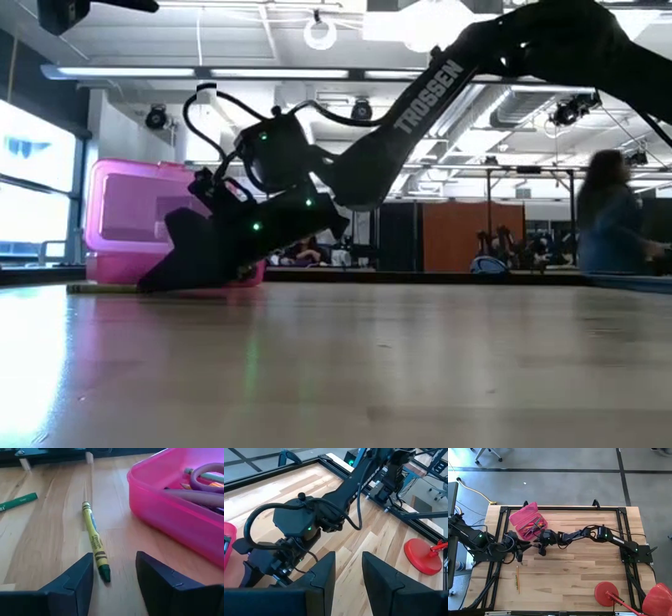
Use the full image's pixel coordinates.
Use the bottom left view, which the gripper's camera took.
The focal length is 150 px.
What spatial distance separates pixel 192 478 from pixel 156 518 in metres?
0.054

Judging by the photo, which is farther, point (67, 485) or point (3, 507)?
point (67, 485)

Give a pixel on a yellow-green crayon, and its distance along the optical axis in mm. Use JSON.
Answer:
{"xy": [93, 539], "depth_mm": 124}

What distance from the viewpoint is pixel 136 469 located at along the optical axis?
0.142 m

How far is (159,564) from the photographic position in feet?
0.275

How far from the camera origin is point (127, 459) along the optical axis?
24.3cm

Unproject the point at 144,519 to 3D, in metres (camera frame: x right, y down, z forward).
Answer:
(0.029, -0.011, 0.142)

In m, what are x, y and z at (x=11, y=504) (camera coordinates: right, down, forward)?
(-0.113, -0.031, 0.162)

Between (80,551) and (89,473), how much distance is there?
13.8cm

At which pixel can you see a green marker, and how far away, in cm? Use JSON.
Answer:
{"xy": [3, 507], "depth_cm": 15.9}

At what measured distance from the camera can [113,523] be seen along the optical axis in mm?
141

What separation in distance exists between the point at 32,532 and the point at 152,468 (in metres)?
0.134

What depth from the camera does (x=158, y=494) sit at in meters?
0.115

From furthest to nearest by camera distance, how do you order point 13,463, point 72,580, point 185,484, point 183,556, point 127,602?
point 13,463 → point 185,484 → point 183,556 → point 127,602 → point 72,580

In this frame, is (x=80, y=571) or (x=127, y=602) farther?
(x=127, y=602)

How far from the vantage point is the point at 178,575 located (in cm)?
7.0

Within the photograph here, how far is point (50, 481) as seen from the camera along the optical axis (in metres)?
0.203

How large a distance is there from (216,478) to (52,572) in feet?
0.600

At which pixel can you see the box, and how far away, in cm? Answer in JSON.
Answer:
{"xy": [180, 501], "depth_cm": 10.8}

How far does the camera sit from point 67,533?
0.437 feet
